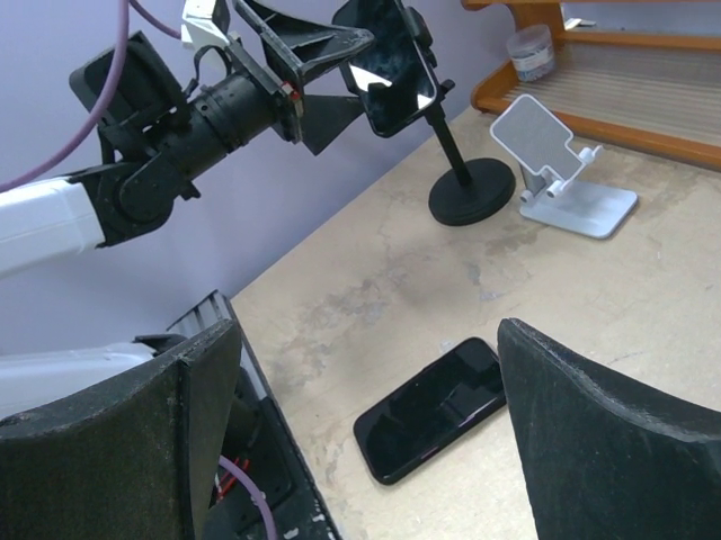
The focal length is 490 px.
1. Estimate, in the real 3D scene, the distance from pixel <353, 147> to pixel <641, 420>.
70.7 cm.
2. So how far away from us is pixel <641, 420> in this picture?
7.2 cm.
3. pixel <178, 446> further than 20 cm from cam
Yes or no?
No.
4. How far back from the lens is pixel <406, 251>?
61.6 cm.
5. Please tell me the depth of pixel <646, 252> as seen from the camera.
44.4 cm.
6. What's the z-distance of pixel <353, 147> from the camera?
74.6 cm.
